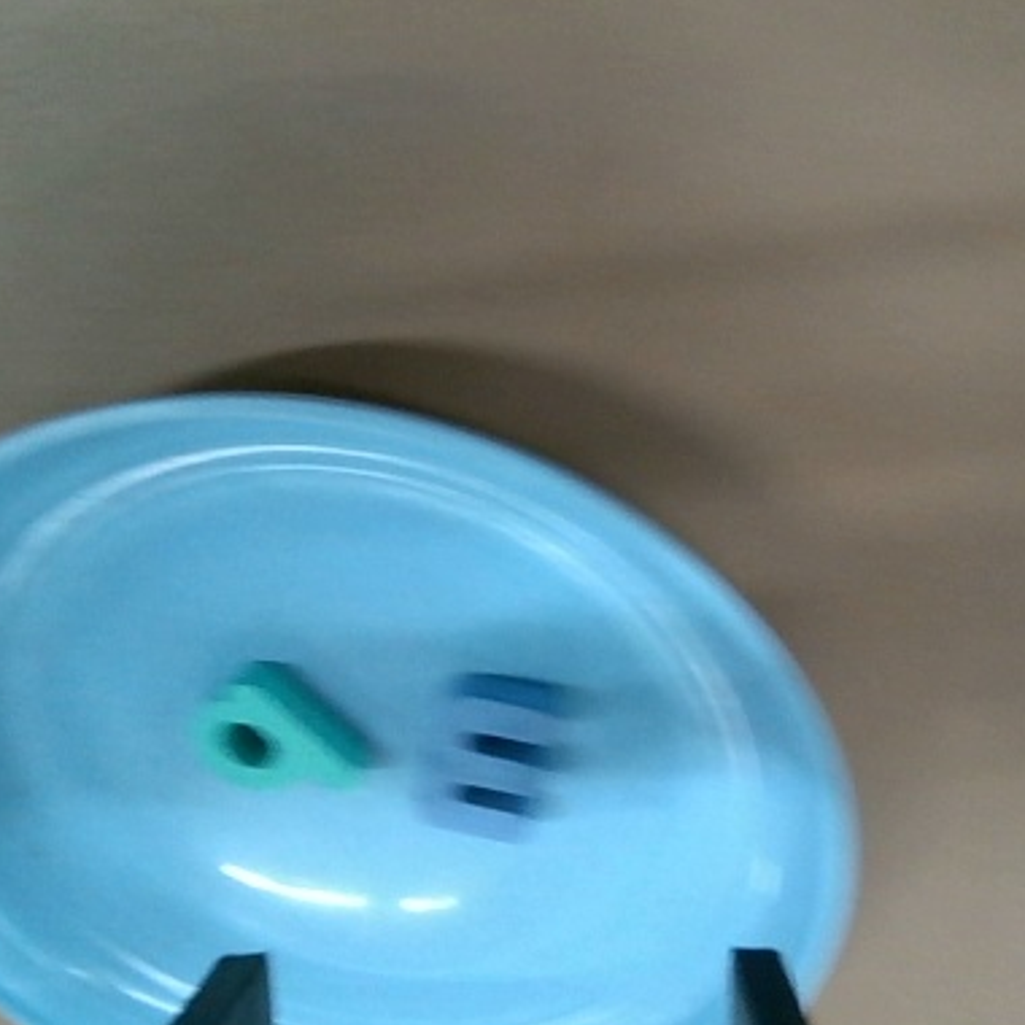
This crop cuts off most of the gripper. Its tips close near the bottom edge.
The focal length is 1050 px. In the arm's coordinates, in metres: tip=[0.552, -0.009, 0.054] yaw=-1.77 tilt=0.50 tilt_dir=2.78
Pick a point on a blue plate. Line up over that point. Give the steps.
Blue plate: pixel (503, 956)
Spot straight below the gripper: (538, 768)
Gap right in the picture ≈ -0.011 m
Gap up in the picture ≈ -0.061 m
Picture right, in the arm's axes = (cos(yaw), sin(yaw)) = (cos(-1.77), sin(-1.77)) = (-0.198, -0.980)
Picture up, in the arm's axes = (-sin(yaw), cos(yaw)) = (0.980, -0.198)
Move = gap right * picture right + gap up * picture up = -0.011 * (-0.198, -0.980) + (-0.061) * (0.980, -0.198) = (-0.058, 0.023) m
Target = tip + move = (0.552, -0.009) + (-0.058, 0.023) = (0.494, 0.014) m
Distance to move = sqrt((-0.058)^2 + 0.023^2) = 0.062 m
Lined up already (within 0.02 m)? 0.062 >= 0.02, so no
